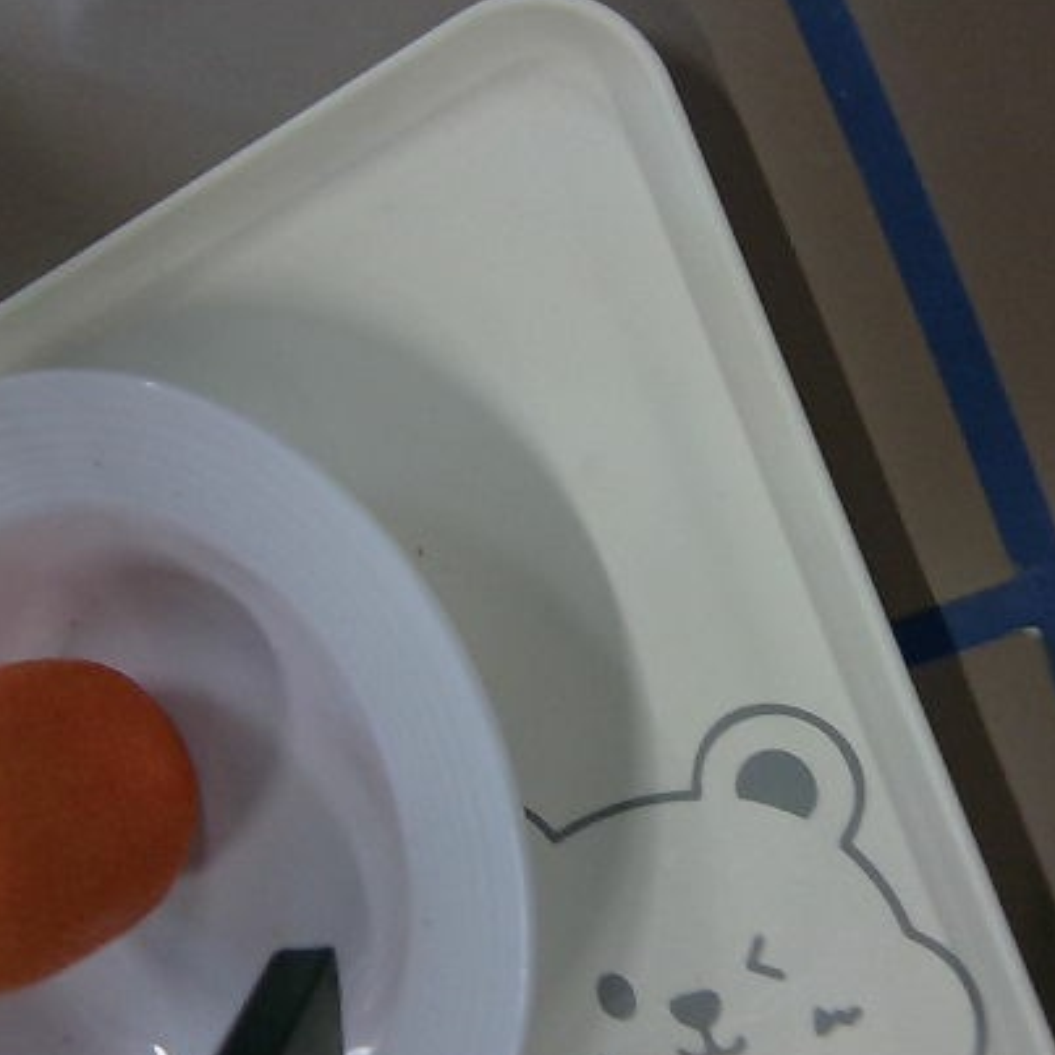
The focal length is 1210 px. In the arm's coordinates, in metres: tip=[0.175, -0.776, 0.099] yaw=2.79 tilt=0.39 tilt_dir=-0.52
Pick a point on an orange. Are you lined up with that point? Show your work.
Orange: pixel (6, 818)
Going straight down, the gripper lands at: (842, 806)
Offset right in the image ≈ -0.160 m
Offset up in the image ≈ 0.000 m
Image right, in the arm's axes = (cos(yaw), sin(yaw)) = (cos(2.79), sin(2.79)) = (-0.939, 0.344)
Image up, in the arm's axes = (-sin(yaw), cos(yaw)) = (-0.344, -0.939)
Move = offset right × image right + offset up × image up = -0.160 × (-0.939, 0.344) + 0.000 × (-0.344, -0.939) = (0.150, -0.055) m
New position = tip + move = (0.175, -0.776) + (0.150, -0.055) = (0.325, -0.831) m
Distance to move = √(0.150² + (-0.055)²) = 0.160 m
Lined up (within 0.02 m)? 0.160 ≥ 0.02, so no
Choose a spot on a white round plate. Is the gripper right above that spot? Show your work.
White round plate: pixel (103, 517)
Going straight down, the gripper lands at: (842, 806)
Offset right in the image ≈ -0.160 m
Offset up in the image ≈ 0.061 m
Image right, in the arm's axes = (cos(yaw), sin(yaw)) = (cos(2.79), sin(2.79)) = (-0.939, 0.344)
Image up, in the arm's axes = (-sin(yaw), cos(yaw)) = (-0.344, -0.939)
Move = offset right × image right + offset up × image up = -0.160 × (-0.939, 0.344) + 0.061 × (-0.344, -0.939) = (0.129, -0.112) m
New position = tip + move = (0.175, -0.776) + (0.129, -0.112) = (0.304, -0.888) m
Distance to move = √(0.129² + (-0.112)²) = 0.171 m
Lined up (within 0.02 m)? 0.171 ≥ 0.02, so no
